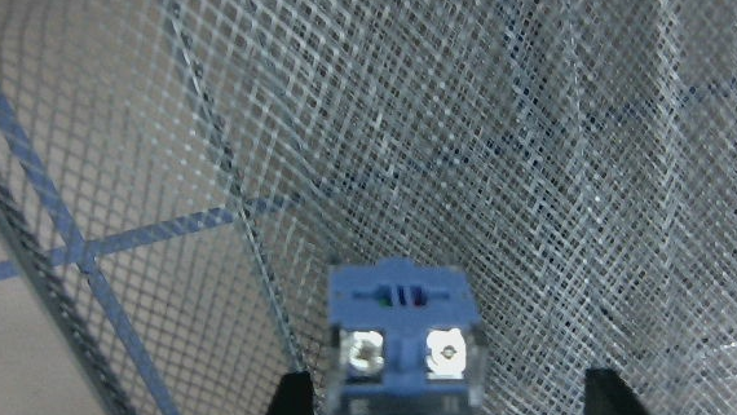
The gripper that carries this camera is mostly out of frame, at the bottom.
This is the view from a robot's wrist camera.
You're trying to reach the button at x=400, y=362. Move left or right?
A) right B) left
B
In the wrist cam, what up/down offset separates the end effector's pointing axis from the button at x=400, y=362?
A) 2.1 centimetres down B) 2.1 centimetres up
B
